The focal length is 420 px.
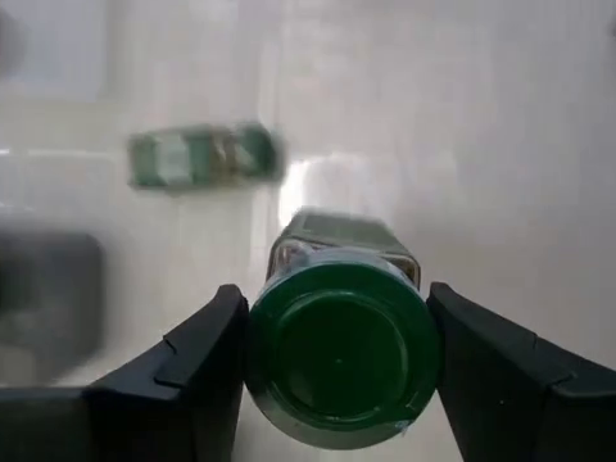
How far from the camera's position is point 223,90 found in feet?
1.110

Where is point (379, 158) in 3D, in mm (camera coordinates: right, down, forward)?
(53, -55, 316)

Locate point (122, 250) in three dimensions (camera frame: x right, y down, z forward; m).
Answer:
(-0.167, 0.018, 0.369)

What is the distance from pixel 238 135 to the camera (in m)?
0.297

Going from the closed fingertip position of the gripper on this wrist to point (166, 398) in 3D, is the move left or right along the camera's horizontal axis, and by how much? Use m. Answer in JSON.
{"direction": "left", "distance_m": 0.025}

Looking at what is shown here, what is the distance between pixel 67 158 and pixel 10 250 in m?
0.110

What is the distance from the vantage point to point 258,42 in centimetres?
33.0

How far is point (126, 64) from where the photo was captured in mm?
355

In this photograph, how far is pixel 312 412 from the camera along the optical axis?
91 millimetres

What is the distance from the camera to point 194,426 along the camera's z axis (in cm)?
6.4

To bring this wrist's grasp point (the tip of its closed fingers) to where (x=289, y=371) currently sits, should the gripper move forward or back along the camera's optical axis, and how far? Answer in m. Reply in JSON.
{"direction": "back", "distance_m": 0.020}

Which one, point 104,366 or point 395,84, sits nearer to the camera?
point 395,84

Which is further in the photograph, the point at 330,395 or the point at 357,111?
the point at 357,111

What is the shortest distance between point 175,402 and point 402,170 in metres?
0.281

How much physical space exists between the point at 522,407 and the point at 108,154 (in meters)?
0.379

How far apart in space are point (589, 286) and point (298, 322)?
28.5 cm

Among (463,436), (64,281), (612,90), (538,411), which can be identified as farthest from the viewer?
(64,281)

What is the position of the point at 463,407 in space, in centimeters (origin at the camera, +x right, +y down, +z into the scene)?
(3.1, 3.6, 8.4)

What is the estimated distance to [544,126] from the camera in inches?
11.49

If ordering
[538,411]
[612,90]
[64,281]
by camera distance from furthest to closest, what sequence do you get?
[64,281] > [612,90] > [538,411]

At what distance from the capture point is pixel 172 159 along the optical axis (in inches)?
12.01

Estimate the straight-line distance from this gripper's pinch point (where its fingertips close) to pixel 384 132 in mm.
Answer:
231

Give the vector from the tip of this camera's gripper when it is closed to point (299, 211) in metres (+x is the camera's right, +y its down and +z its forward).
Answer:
(-0.014, -0.036, 0.221)

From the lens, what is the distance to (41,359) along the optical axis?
39.2cm

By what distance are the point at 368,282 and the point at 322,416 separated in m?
0.032

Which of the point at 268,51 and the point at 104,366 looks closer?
the point at 268,51

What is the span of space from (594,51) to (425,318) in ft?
0.955
